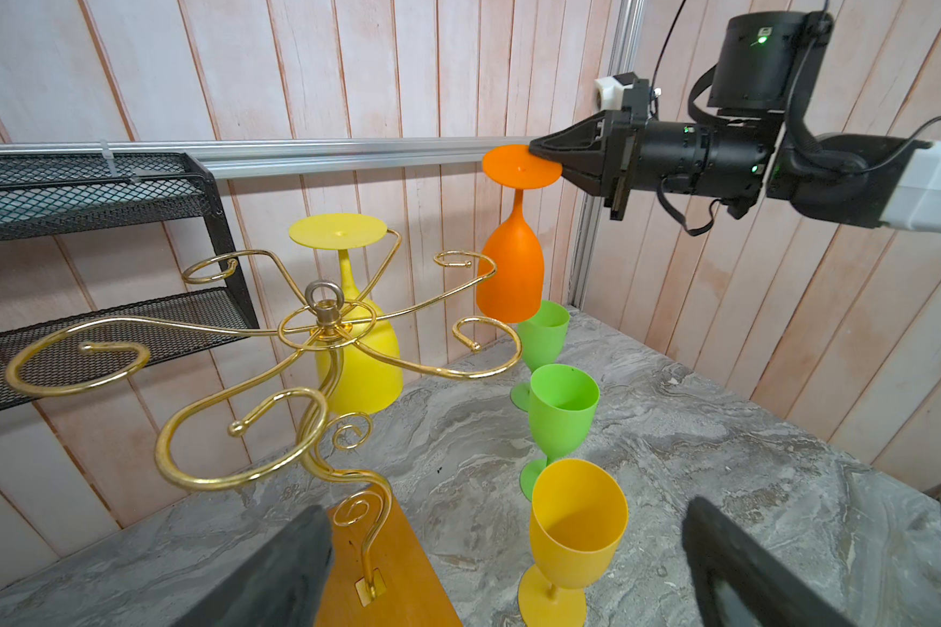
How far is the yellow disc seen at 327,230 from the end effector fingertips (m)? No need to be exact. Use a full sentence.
The separation between the fingertips and the yellow disc seen at 327,230 measures 0.25 meters.
